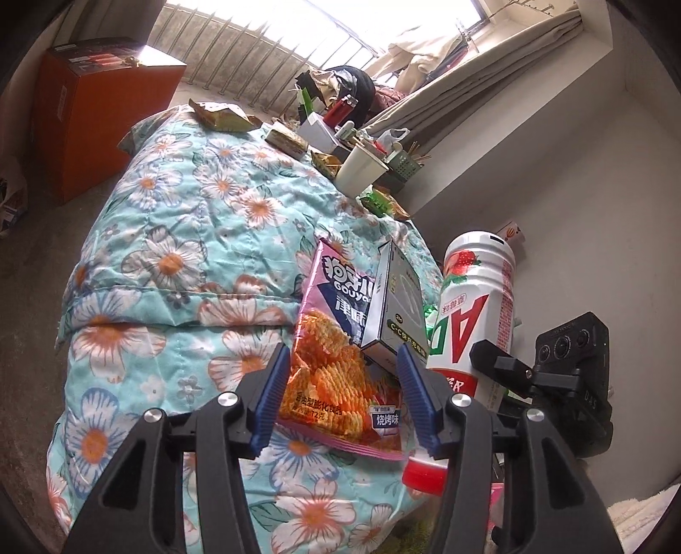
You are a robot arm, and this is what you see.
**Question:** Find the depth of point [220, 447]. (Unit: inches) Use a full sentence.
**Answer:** The z-distance from the camera to point [220, 447] is 2.1 in.

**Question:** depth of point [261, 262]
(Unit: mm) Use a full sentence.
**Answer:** Relative to the camera, point [261, 262] sits at a depth of 229 mm.

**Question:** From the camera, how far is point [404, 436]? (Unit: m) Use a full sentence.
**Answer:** The camera is separated from point [404, 436] by 0.230 m.

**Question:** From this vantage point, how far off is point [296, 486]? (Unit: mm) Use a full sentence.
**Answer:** Relative to the camera, point [296, 486] sits at a depth of 140 mm.

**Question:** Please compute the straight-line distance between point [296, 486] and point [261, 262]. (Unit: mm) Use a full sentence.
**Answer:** The distance of point [296, 486] from point [261, 262] is about 186 mm.

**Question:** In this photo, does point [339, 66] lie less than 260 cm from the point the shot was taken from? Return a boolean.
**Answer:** True

